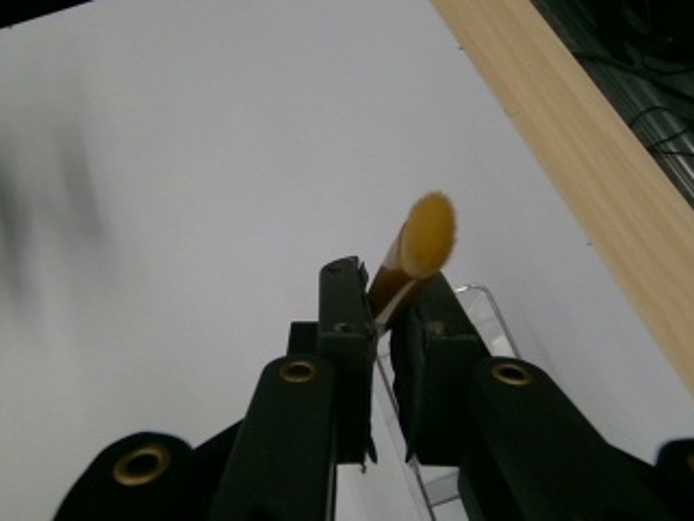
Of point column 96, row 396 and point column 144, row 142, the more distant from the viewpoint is point column 144, row 142.
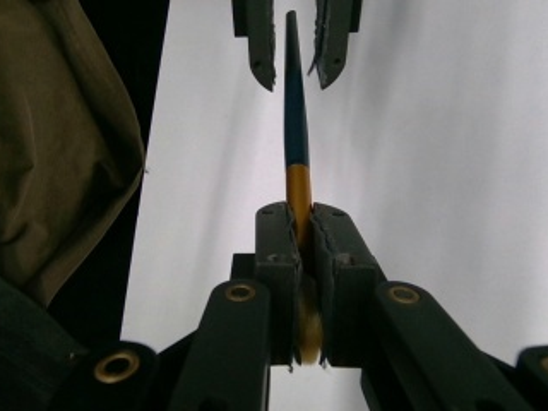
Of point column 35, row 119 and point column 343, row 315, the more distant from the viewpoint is point column 35, row 119.
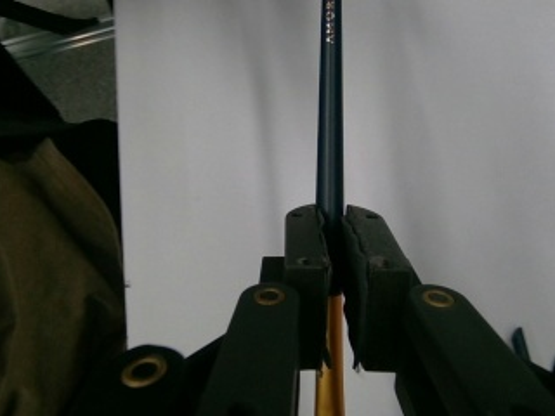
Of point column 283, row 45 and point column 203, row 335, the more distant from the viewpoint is point column 283, row 45.
